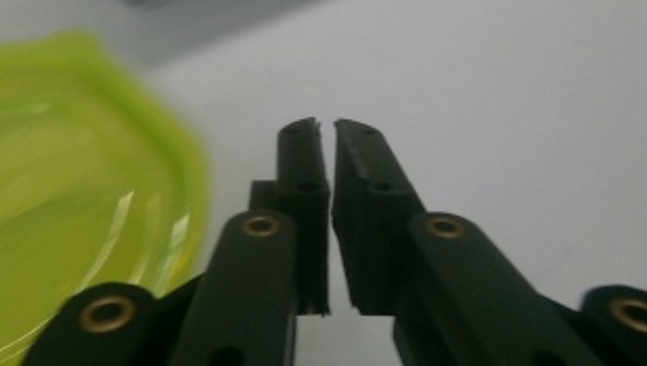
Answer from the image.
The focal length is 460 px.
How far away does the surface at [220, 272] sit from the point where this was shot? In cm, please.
6.7
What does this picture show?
It shows a black robotic gripper above a pale surface, with a yellow-green dish-like object partly visible on the left.
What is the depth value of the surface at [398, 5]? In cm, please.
23.9
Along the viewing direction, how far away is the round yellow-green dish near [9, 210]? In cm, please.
15.4
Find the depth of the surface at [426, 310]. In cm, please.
7.1
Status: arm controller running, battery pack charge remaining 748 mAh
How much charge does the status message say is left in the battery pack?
The battery pack has 748 mAh remaining.
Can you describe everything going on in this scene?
A pair of black gripper fingers with brass-coloured rings at their joints reaches over a plain, pale surface, with the tips close together. On the left, part of a shiny yellow-green dish or container with a wavy rim is in view. A soft shadow falls across the surface near the top.
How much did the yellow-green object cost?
I can't tell its price from the photo.
